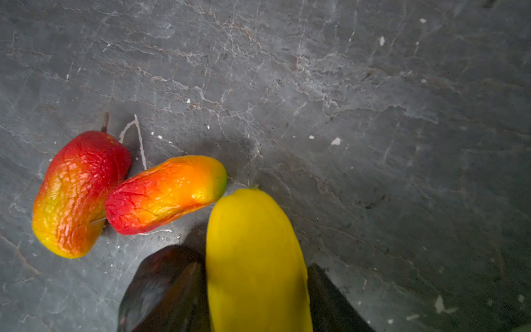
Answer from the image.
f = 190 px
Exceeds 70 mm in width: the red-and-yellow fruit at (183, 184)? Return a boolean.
False

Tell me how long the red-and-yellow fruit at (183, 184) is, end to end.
Approximately 77 mm.

